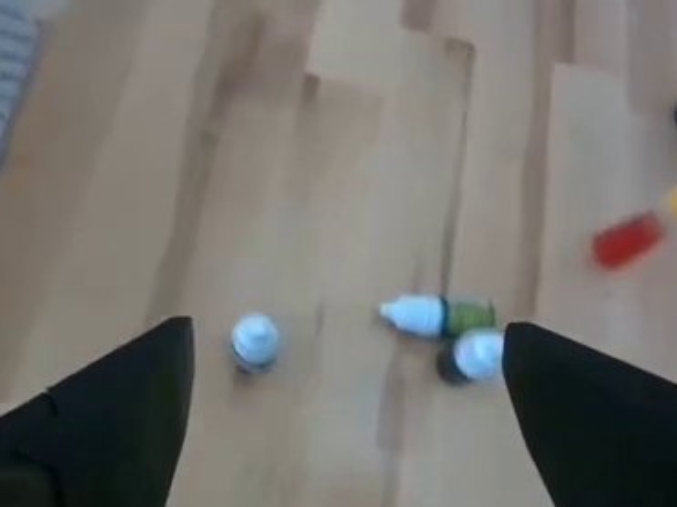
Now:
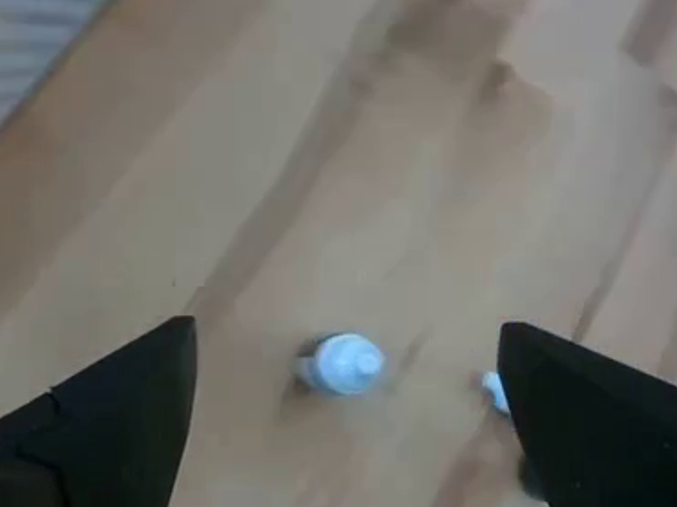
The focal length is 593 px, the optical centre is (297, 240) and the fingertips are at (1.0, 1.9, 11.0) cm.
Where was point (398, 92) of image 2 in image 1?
[238, 131]
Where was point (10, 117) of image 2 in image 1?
out of view
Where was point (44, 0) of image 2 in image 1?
out of view
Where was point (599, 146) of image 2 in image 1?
[410, 106]
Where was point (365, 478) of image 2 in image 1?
[318, 422]
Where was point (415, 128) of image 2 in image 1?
[261, 152]
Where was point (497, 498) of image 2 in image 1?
[429, 402]
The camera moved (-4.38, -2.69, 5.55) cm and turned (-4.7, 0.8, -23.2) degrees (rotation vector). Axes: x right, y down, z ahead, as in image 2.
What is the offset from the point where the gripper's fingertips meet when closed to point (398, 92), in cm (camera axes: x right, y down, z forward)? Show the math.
Same point in image 1: (238, 131)
Lens distortion: small
With the camera's turn undone = (238, 131) rotated by (4.7, -0.8, 23.2) degrees = (287, 64)
Shift in x = 287 - 398 = -111 px
Pixels from centre = 287 - 297 = -10 px
Depth = (focal length × move right - pixels from centre × move ahead) / shift = (593 × (-4.38) - (-10) × 5.55) / (-111) = (-2597.34 - (-55.5)) / (-111) = -2541.84 / (-111) = 22.9 cm
Right of the camera = (x - centre x) × depth / focal length = (398 - 297) × 22.9 / 593 = 3.9 cm
Down from the camera = (y - centre y) × depth / focal length = (92 - 240) × 22.9 / 593 = -5.7 cm
Offset = (right, down, depth) - fingertips = (3.9, -5.7, 22.9) - (1.0, 1.9, 11.0) = (2.9, -7.6, 11.9) cm
Is that point where the fingertips would close? no
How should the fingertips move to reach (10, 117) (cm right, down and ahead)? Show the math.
Same point in image 1: out of view, so can't triangulate
Estimated depth ≈ 19.7 cm
Right of the camera = (x - centre x) × depth / focal length = (10 - 297) × 19.7 / 593 = -9.5 cm
Down from the camera = (y - centre y) × depth / focal length = (117 - 240) × 19.7 / 593 = -4.1 cm
Offset = (right, down, depth) - fingertips = (-9.5, -4.1, 19.7) - (1.0, 1.9, 11.0) = (-10.5, -6.0, 8.7) cm
Is that point where the fingertips would close? no
